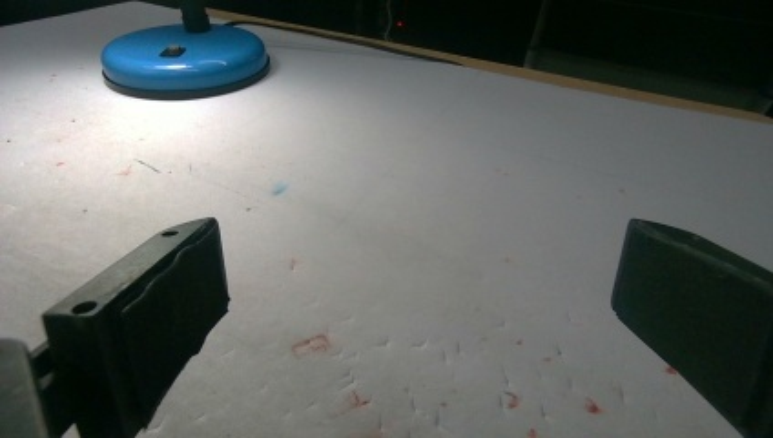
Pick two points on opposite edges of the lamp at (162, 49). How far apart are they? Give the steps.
True size ~ 13.0 cm
Endpoints: (104, 49), (263, 49)
Size in the image = 263 - 104 = 159 px
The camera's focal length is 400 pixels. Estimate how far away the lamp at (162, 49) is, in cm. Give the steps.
Distance from the camera = focal length * true size / size in the image = 400 * 13.0 / 159 = 32.7 cm
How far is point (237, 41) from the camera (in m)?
0.360
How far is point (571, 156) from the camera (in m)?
0.275
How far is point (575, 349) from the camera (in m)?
0.154
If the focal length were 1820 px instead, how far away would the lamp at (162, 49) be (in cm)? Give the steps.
Distance from the camera = focal length * true size / size in the image = 1820 * 13.0 / 159 = 148.8 cm
